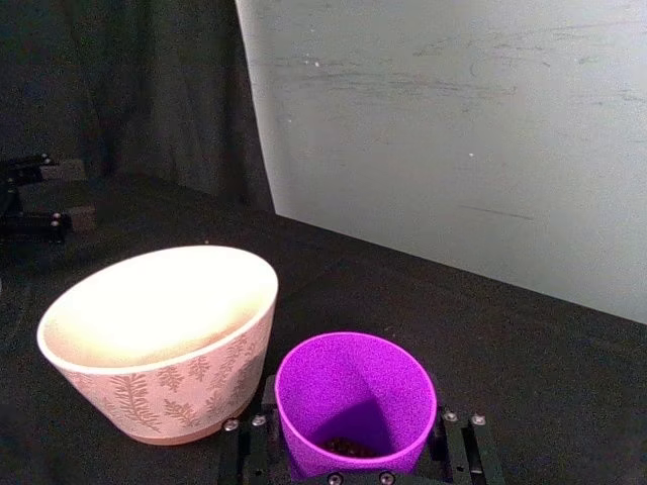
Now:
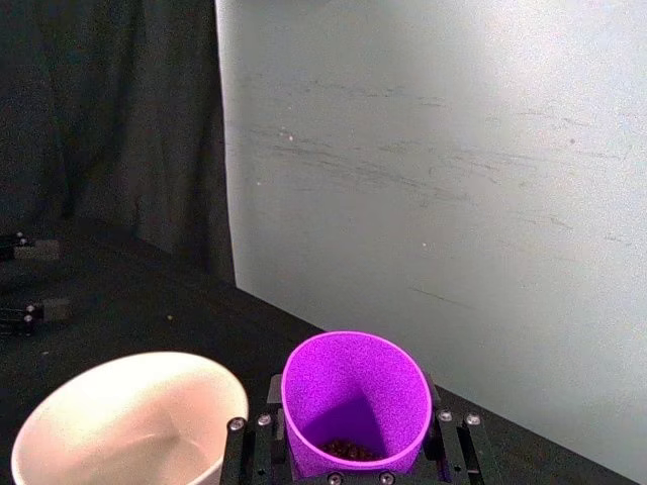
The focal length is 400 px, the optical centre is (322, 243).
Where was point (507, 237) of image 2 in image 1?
[568, 129]
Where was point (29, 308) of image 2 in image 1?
[56, 215]
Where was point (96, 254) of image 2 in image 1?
[135, 200]
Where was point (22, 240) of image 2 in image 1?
[47, 160]
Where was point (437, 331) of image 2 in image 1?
[493, 250]
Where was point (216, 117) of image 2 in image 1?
[238, 53]
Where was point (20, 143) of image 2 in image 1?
[54, 105]
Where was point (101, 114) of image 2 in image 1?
[125, 67]
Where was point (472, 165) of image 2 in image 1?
[519, 50]
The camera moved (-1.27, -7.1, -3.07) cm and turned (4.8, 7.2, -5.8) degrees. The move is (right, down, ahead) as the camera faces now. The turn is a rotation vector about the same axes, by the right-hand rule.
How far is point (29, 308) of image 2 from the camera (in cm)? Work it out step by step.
In image 1: (56, 215)
Lens distortion: small
Corrected for the turn = (56, 215) rotated by (-4.8, -7.2, 5.8) degrees = (-19, 216)
Disparity in y = 216 - 308 = -92 px
Pixels from centre = 216 - 243 = -27 px
Depth = (focal length · move down - pixels from centre · move ahead) / disparity = (400 · (-7.1) - (-27) · (-3.07)) / (-92) = (-2840 - 82.89) / (-92) = -2922.89 / (-92) = 31.8 cm
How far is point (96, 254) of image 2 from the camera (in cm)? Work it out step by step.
In image 1: (135, 200)
Lens distortion: small
Corrected for the turn = (135, 200) rotated by (-4.8, -7.2, 5.8) degrees = (76, 209)
Disparity in y = 209 - 254 = -45 px
Pixels from centre = 209 - 243 = -34 px
Depth = (focal length · move down - pixels from centre · move ahead) / disparity = (400 · (-7.1) - (-34) · (-3.07)) / (-45) = (-2840 - 104.38) / (-45) = -2944.38 / (-45) = 65.4 cm
